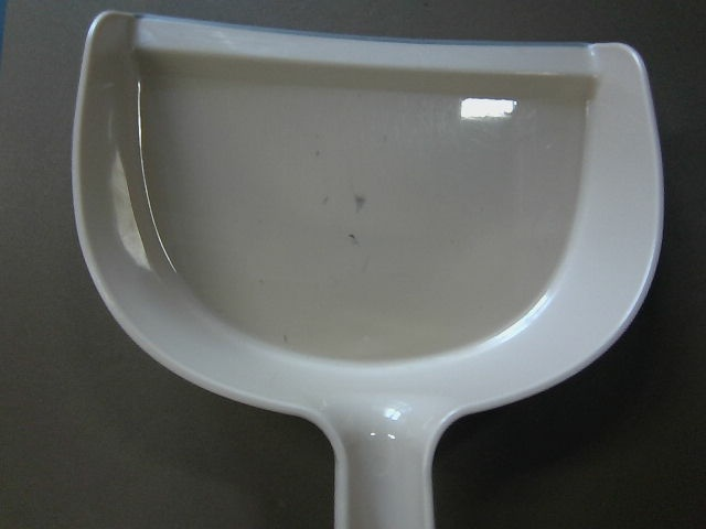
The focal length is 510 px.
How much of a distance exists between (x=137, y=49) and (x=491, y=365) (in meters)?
0.20

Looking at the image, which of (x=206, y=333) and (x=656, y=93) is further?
(x=656, y=93)

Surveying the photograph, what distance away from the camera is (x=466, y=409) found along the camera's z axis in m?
0.20

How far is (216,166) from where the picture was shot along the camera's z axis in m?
0.22

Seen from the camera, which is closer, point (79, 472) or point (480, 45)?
point (79, 472)

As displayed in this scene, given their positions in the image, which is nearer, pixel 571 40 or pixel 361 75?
pixel 361 75

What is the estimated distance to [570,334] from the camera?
20.9 centimetres

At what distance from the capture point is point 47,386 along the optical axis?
0.20 metres

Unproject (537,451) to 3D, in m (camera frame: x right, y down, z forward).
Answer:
(0.078, 0.078, 0.217)

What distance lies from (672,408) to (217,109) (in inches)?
9.33

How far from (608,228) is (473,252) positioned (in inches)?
2.35

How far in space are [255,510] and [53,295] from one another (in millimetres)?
120

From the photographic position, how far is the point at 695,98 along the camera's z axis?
0.816 feet

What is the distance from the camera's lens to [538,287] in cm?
22.4

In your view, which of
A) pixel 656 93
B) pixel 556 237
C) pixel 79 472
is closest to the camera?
pixel 79 472

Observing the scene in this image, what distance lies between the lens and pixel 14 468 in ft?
0.65

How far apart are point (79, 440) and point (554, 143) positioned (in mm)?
236

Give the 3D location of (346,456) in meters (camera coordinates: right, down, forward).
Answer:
(-0.002, 0.070, 0.189)

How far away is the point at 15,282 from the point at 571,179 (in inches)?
9.51

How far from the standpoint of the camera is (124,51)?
0.21 meters

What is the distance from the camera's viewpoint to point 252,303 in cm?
21.3

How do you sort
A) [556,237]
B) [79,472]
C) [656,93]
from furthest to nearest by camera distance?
[656,93]
[556,237]
[79,472]

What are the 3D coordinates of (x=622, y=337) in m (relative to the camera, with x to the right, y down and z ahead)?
(0.120, 0.031, 0.228)
